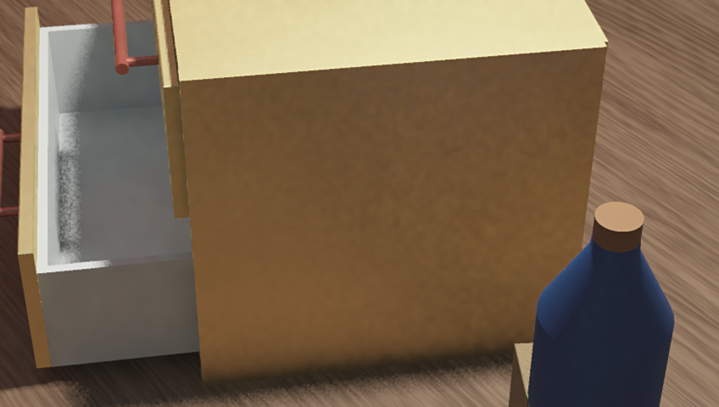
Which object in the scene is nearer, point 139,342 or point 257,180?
point 257,180

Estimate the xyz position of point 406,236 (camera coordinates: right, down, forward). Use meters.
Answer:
(0.037, 0.026, 1.167)

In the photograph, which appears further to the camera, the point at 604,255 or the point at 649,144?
the point at 649,144

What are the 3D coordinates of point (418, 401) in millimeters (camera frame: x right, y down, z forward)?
(48, 162, 1215)

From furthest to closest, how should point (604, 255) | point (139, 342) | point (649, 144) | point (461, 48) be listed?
point (649, 144) > point (139, 342) > point (461, 48) > point (604, 255)

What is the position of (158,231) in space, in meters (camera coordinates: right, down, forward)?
(-0.185, 0.026, 1.361)

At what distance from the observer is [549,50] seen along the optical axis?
1085mm

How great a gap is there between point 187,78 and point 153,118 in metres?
0.469

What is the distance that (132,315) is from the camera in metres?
1.203

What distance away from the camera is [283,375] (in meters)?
1.235

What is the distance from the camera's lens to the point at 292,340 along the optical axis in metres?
1.213

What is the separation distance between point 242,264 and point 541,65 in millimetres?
278

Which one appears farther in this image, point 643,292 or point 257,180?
point 257,180

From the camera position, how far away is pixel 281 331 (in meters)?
1.205

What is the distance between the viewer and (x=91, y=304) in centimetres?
118.9

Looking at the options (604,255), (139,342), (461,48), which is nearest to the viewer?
(604,255)

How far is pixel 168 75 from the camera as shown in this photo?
108.8 cm

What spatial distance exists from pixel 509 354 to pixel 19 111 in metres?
0.609

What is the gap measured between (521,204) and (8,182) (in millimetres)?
552

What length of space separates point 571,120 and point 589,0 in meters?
0.661

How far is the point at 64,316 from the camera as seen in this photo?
119.2cm

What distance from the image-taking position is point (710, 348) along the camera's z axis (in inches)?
49.99

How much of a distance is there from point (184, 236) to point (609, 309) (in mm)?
544
